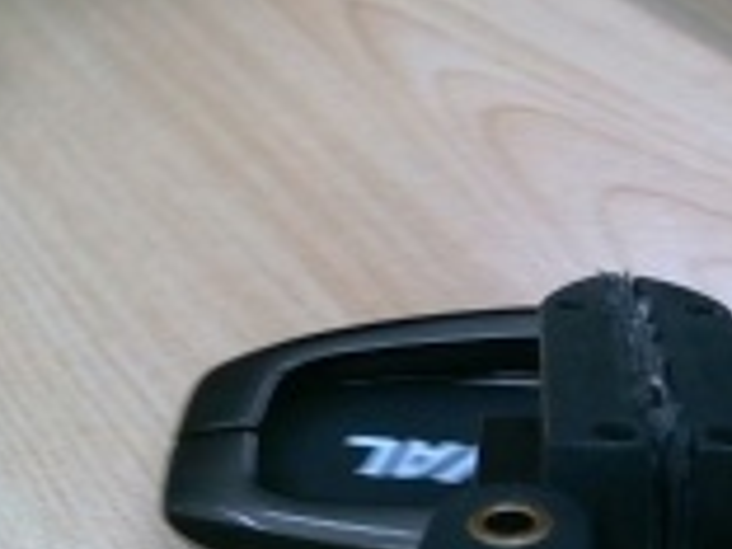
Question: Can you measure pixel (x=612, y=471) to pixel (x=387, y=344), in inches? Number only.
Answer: 2.1

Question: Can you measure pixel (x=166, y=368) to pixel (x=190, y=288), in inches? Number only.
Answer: 0.6

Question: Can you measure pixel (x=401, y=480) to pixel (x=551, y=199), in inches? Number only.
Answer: 2.8

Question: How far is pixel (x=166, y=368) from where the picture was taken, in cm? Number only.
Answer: 16.2

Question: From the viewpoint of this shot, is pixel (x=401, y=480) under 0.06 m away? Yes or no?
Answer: No

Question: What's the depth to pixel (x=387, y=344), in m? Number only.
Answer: 0.127

